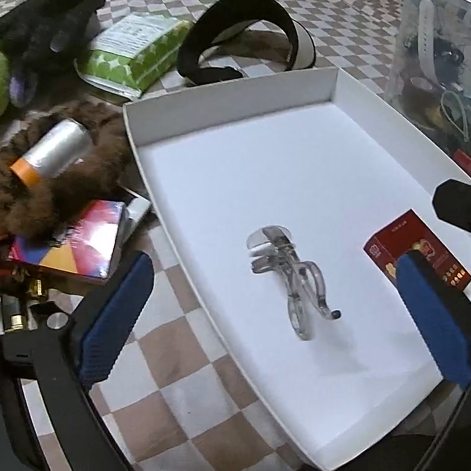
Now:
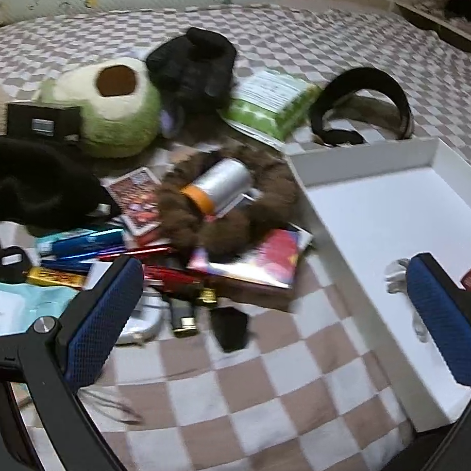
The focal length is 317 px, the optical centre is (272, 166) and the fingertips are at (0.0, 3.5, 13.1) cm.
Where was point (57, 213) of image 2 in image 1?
out of view
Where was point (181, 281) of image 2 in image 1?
out of view
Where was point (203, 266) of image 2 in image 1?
[21, 254]
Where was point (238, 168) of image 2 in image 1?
[74, 129]
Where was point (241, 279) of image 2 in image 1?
[53, 267]
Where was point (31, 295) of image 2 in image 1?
out of view
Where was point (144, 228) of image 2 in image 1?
out of view
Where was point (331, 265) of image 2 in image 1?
[174, 240]
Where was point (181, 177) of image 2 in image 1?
[14, 150]
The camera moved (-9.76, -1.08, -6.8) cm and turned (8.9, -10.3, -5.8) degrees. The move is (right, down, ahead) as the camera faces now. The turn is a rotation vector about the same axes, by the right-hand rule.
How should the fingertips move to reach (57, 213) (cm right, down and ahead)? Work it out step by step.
Match in image 1: out of view, so can't triangulate
Depth by eye ≈ 27.0 cm
Right of the camera ≈ -22.1 cm
Down from the camera ≈ 4.8 cm
Offset = (right, down, depth) − fingertips = (-22.1, 4.8, 27.0) − (0.0, 3.5, 13.1) = (-22.1, 1.3, 13.9) cm
Between the fingers? no
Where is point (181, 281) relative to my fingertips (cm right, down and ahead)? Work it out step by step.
Match in image 1: out of view, so can't triangulate
Depth by eye ≈ 24.6 cm
Right of the camera ≈ -7.6 cm
Down from the camera ≈ 9.6 cm
Offset = (right, down, depth) − fingertips = (-7.6, 9.6, 24.6) − (0.0, 3.5, 13.1) = (-7.6, 6.1, 11.5) cm
Between the fingers? no
